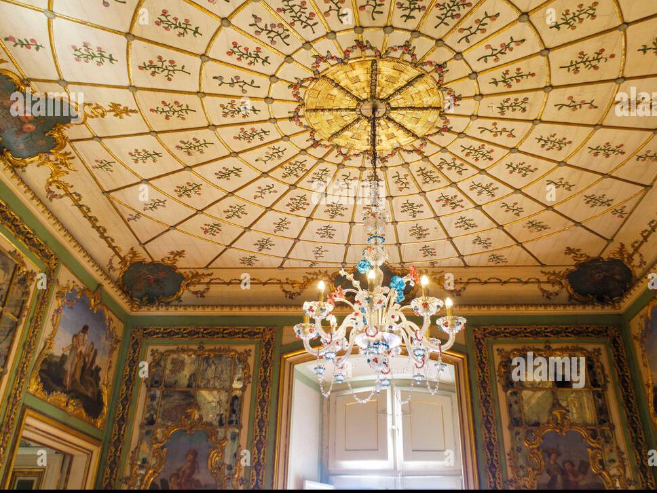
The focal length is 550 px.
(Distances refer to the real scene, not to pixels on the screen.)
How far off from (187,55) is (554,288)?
24.7ft

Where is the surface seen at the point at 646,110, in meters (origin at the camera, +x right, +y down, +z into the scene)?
(3.68, -1.57, 6.15)

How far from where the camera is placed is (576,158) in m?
7.05

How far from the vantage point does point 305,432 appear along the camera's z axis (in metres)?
10.8

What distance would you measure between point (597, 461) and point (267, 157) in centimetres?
705

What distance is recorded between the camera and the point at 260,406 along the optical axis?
9600 mm

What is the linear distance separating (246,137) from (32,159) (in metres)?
2.72

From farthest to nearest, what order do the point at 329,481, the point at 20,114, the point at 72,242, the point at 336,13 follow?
1. the point at 329,481
2. the point at 72,242
3. the point at 20,114
4. the point at 336,13

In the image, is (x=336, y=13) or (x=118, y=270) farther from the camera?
(x=118, y=270)

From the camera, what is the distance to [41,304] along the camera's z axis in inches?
309

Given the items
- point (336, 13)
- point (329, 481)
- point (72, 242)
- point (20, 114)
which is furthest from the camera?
point (329, 481)

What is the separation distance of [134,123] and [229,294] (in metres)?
4.47

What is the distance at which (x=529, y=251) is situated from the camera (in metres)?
9.26

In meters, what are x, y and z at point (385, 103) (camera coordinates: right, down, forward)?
(0.68, -1.68, 6.36)

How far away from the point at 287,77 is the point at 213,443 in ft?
20.5

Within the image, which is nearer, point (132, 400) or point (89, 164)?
point (89, 164)

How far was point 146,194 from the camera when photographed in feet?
26.4

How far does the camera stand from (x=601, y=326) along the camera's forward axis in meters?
9.76

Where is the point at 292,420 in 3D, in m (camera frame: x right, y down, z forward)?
(-0.62, 3.00, 9.65)

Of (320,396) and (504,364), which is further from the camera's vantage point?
(320,396)

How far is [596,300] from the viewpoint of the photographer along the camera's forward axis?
9812 mm

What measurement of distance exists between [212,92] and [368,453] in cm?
821

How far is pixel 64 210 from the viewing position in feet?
26.6
